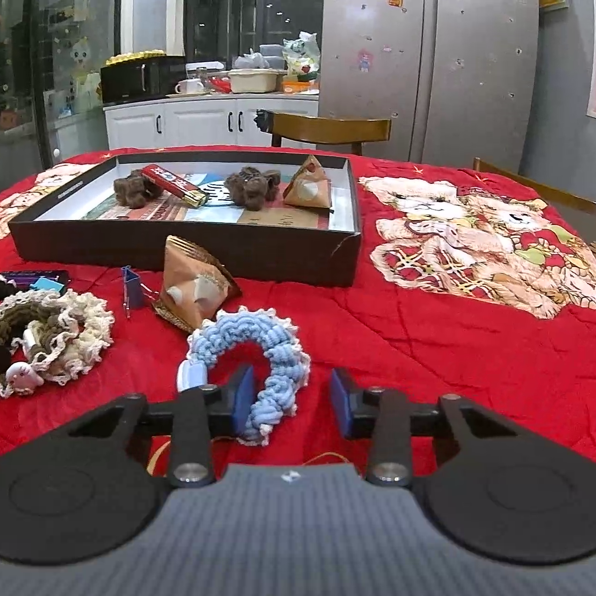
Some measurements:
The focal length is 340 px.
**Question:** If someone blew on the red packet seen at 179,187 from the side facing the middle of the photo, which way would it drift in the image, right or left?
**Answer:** left

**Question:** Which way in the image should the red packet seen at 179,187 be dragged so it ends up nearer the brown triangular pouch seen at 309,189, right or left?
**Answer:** right

